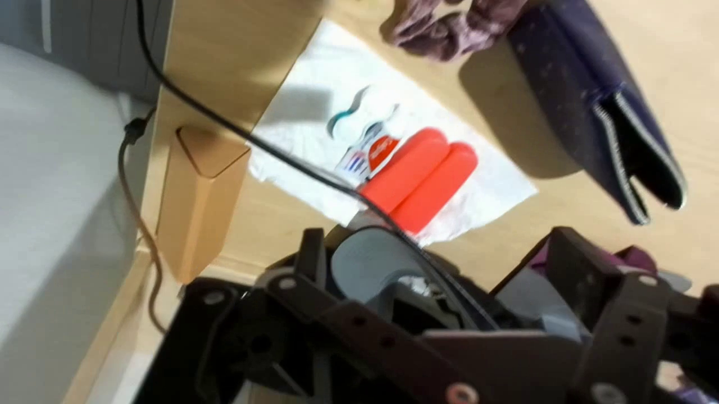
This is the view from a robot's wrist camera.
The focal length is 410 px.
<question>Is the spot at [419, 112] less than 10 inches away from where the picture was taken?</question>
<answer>no</answer>
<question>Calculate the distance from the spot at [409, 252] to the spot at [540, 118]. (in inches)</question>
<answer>7.6 inches</answer>
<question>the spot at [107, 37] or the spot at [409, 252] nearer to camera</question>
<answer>the spot at [409, 252]</answer>
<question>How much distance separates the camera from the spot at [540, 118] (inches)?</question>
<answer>15.3 inches</answer>
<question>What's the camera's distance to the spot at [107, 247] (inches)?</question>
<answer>28.5 inches</answer>
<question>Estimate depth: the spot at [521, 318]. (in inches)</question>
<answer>23.6 inches</answer>
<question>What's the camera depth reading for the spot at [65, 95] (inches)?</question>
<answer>36.2 inches</answer>
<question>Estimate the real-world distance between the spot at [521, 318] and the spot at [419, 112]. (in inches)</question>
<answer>15.0 inches</answer>
